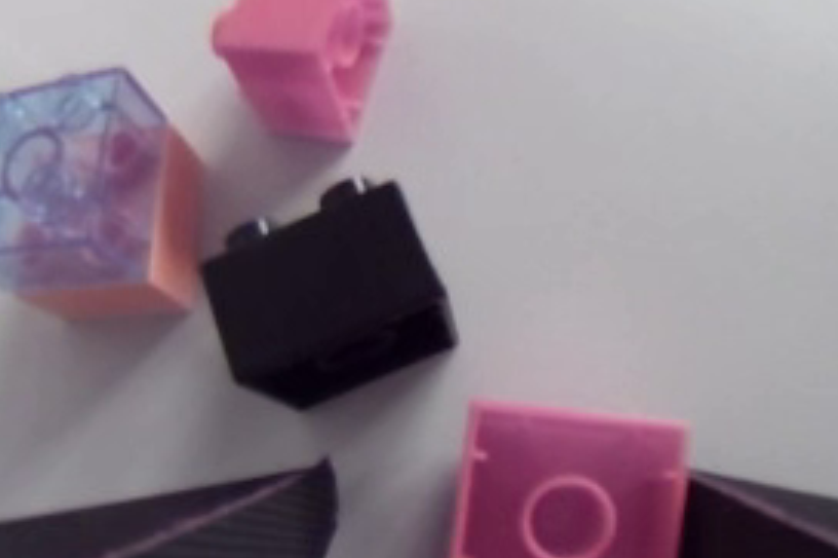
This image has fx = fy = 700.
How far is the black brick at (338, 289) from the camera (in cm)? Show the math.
Physical span ≈ 3.0 cm
Opposite edges: (223, 338), (425, 253)
Span in the image = sqrt((425 - 223)^2 + (338 - 253)^2) = 219 px
Depth = focal length * physical span / span in the image = 700 * 3.0 / 219 = 9.6 cm
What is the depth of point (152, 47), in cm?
14.1
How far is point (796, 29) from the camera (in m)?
0.141
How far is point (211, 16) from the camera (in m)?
0.143
